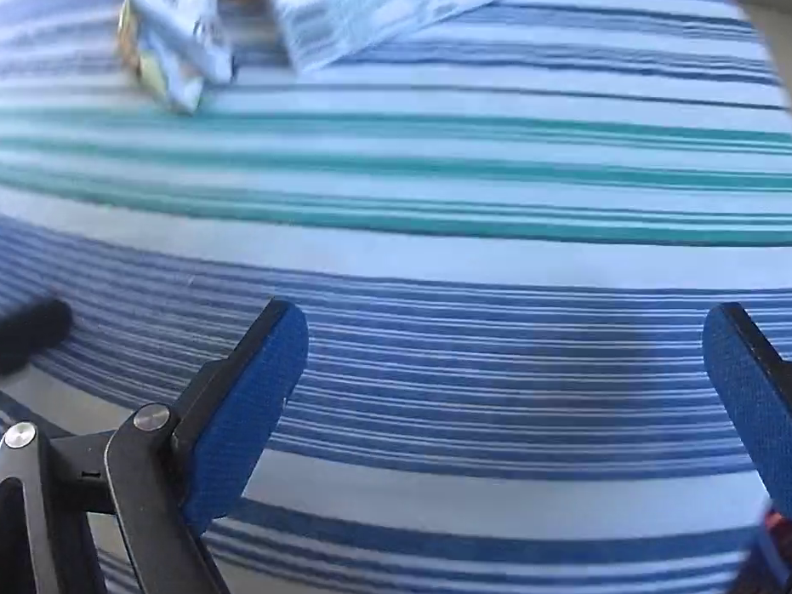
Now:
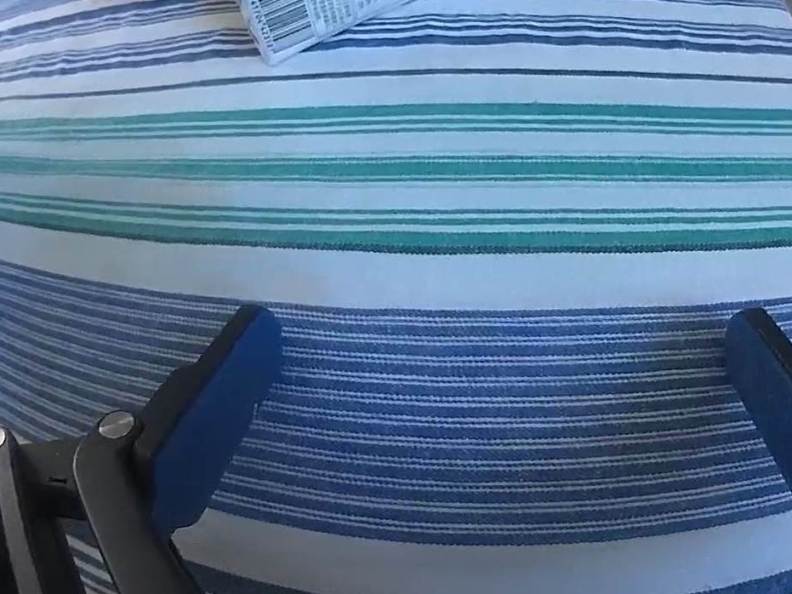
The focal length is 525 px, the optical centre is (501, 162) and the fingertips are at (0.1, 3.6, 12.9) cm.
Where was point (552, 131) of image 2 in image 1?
[537, 142]
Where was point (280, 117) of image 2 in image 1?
[306, 121]
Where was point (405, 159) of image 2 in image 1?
[410, 159]
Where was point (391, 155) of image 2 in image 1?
[399, 155]
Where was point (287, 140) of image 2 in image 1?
[311, 140]
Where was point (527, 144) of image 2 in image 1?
[515, 151]
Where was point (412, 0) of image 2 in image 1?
[424, 26]
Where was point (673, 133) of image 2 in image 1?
[642, 147]
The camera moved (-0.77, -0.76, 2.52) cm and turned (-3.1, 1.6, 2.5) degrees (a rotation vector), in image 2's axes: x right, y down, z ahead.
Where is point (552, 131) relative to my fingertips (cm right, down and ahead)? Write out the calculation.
Same point in image 1: (537, 142)
Lens distortion: small
Without the rotation = (537, 142) rotated by (3.1, -1.6, -2.5) degrees = (521, 112)
Shift in x = 521 − 552 = -31 px
Pixels from centre = 521 − 501 = 20 px
Depth = (focal length × move right − pixels from centre × move ahead) ÷ shift = (525 × (-0.77) − 20 × 2.52) ÷ (-31) = (-404.25 − 50.4) ÷ (-31) = -454.65 ÷ (-31) = 14.7 cm
Right of the camera = (x − centre x) × depth ÷ focal length = (552 − 501) × 14.7 ÷ 525 = 1.4 cm
Down from the camera = (y − centre y) × depth ÷ focal length = (131 − 162) × 14.7 ÷ 525 = -0.9 cm
From the fingertips = (right, down, depth) − fingertips = (1.4, -0.9, 14.7) − (0.1, 3.6, 12.9) = (1.3, -4.5, 1.8) cm
If I closed now, would that point be between the fingertips? no
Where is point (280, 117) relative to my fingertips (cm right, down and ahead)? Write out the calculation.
Same point in image 1: (306, 121)
Lens distortion: small
Without the rotation = (306, 121) rotated by (3.1, -1.6, -2.5) degrees = (286, 101)
Shift in y = 101 − 117 = -16 px
Pixels from centre = 101 − 162 = -61 px
Depth = (focal length × move down − pixels from centre × move ahead) ÷ shift = (525 × (-0.76) − (-61) × 2.52) ÷ (-16) = (-399 − (-153.72)) ÷ (-16) = -245.28 ÷ (-16) = 15.3 cm
Right of the camera ≈ -6.9 cm
Down from the camera ≈ -1.4 cm
From the fingertips = (right, down, depth) − fingertips = (-6.9, -1.4, 15.3) − (0.1, 3.6, 12.9) = (-7.0, -5.0, 2.4) cm
If I closed now, would that point be between the fingertips? no
